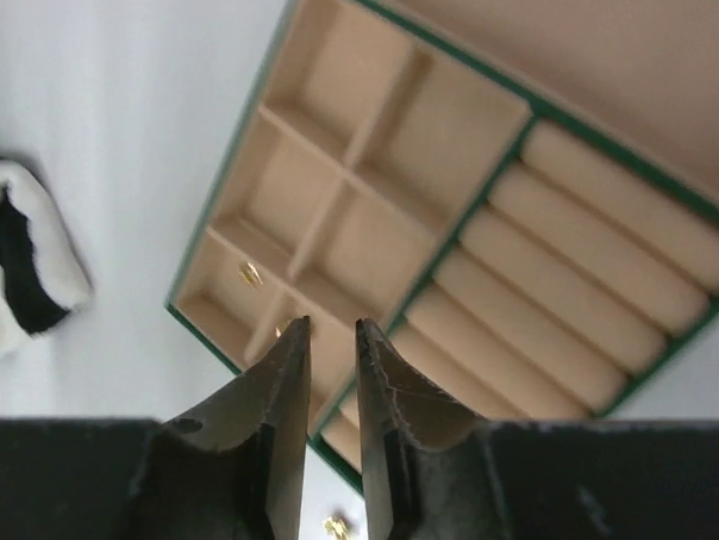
Quick one: point x=238, y=411 or point x=314, y=515, which is farther out from the camera?
A: point x=314, y=515
B: point x=238, y=411
A
Quick one: point x=295, y=366 or point x=601, y=262, which is farther out from the camera?
A: point x=295, y=366
B: point x=601, y=262
B
Quick one: point x=213, y=16 or point x=663, y=197, which is farther out from the camera?
A: point x=663, y=197
B: point x=213, y=16
B
please estimate depth for point x=204, y=115
A: 689 millimeters
B: 389 millimeters
C: 220 millimeters
D: 125 millimeters
C
Q: distance between point x=213, y=16 and point x=238, y=411?
A: 93 millimeters
B: 184 millimeters
B
